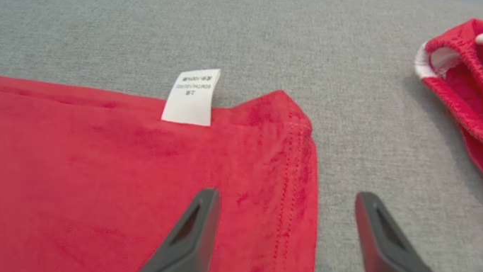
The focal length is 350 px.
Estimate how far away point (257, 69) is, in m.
0.21
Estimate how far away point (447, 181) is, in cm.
17.3
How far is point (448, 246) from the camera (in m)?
0.15
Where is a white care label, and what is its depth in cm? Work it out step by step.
Pixel: (187, 110)
Opposite edges: (185, 123), (195, 70)
Size in the image = √((195 − 185)² + (123 − 70)²) = 54 px
Actual size ≈ 2.8 cm
Depth = focal length × actual size ÷ size in the image = 350 × 2.8 ÷ 54 = 18.1 cm
